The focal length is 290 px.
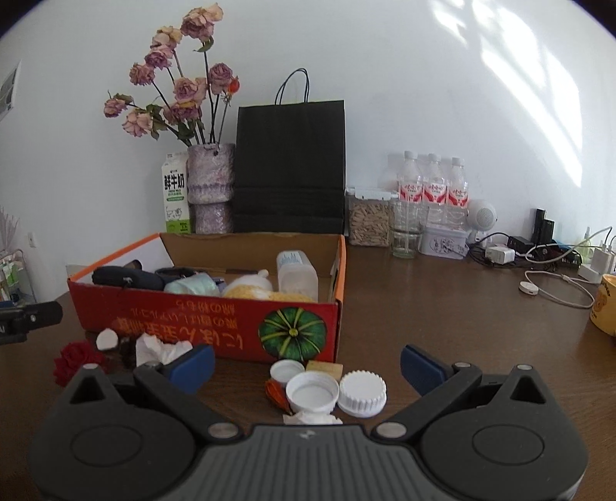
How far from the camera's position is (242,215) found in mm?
646

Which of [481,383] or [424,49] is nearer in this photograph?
[481,383]

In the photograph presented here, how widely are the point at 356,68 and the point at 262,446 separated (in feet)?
2.54

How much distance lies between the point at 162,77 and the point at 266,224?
609 mm

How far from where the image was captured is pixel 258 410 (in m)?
0.21

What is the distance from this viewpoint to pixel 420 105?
57.8cm

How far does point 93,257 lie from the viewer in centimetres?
93.0

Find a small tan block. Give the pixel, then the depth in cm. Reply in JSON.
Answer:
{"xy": [325, 367], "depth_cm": 23.9}

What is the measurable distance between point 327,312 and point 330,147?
0.45 m

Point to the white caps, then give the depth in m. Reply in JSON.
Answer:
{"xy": [335, 391], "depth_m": 0.206}

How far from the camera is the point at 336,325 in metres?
0.23

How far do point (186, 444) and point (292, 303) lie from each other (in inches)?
7.10

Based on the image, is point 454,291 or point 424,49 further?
point 424,49

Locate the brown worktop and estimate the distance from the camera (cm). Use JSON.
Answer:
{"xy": [443, 309], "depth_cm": 36.1}

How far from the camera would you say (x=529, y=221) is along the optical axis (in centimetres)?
62.1

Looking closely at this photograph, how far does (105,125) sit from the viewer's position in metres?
0.72

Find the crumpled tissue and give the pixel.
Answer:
(160, 348)

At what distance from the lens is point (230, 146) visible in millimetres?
624

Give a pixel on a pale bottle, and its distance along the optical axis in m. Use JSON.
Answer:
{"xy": [295, 271], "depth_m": 0.306}

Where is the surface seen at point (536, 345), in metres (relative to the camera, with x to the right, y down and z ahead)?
(0.282, 0.083, 0.263)

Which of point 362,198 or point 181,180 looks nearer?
point 362,198

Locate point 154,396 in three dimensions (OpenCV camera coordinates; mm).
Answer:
(-43, 33, 67)
